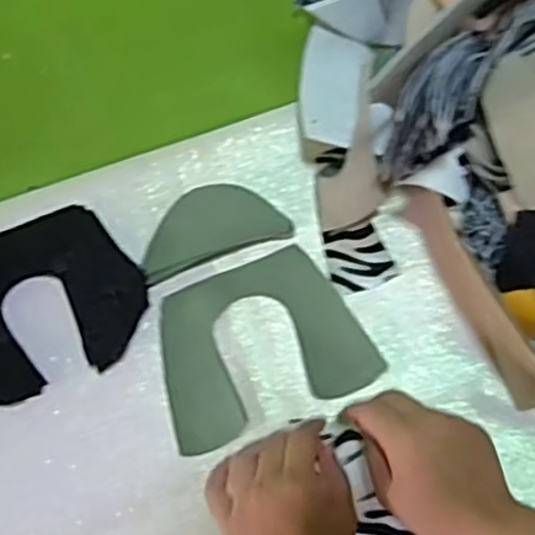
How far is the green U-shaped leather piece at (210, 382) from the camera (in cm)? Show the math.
Edge pixels: (177, 445), (384, 358)
Physical size ≈ 17.2 cm
Apparent size = √((384 − 177)² + (445 − 358)²) = 225 px
Focal length ≈ 770 px
Distance = focal length × physical size / apparent size = 770 × 17.2 / 225 = 58.9 cm
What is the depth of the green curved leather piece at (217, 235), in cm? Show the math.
Edge pixels: (140, 268), (288, 217)
Physical size ≈ 12.3 cm
Apparent size = √((288 − 140)² + (268 − 217)²) = 157 px
Distance = focal length × physical size / apparent size = 770 × 12.3 / 157 = 60.3 cm
